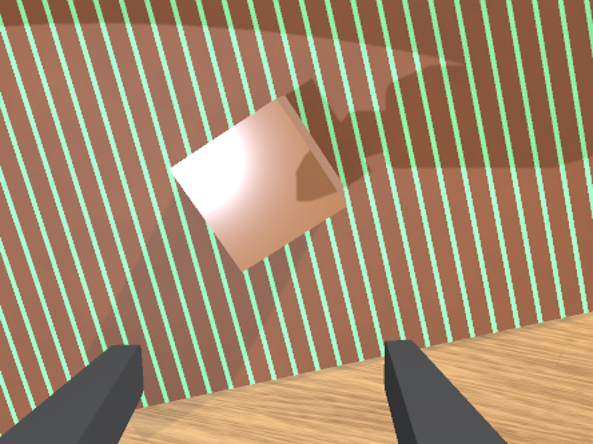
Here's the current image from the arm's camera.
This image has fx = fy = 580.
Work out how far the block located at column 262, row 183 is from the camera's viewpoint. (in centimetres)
25.5 cm
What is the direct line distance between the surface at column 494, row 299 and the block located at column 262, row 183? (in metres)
0.155 m
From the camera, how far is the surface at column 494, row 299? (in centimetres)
32.3 cm
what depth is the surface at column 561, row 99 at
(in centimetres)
29.5 cm
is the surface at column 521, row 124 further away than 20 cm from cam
yep
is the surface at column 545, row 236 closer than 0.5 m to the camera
yep
